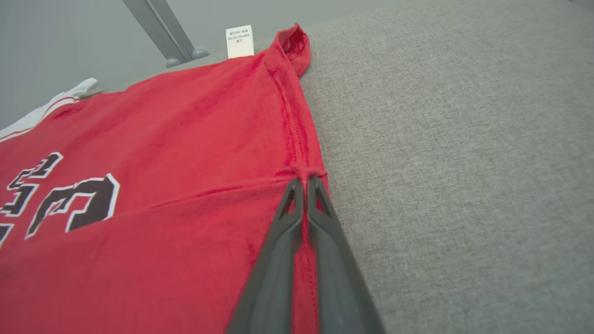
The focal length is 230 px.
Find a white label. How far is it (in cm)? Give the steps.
Pixel: (240, 41)
Endpoints: (226, 43), (253, 40)
Apparent span = sqrt((253 - 226)**2 + (43 - 40)**2) = 27 px
Real span ~ 2.8 cm
Distance from the camera = focal length * real span / apparent span = 230 * 2.8 / 27 = 23.9 cm
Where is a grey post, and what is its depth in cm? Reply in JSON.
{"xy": [162, 32], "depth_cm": 49.9}
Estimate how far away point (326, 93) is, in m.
0.18
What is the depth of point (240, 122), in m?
0.17
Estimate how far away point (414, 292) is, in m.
0.10
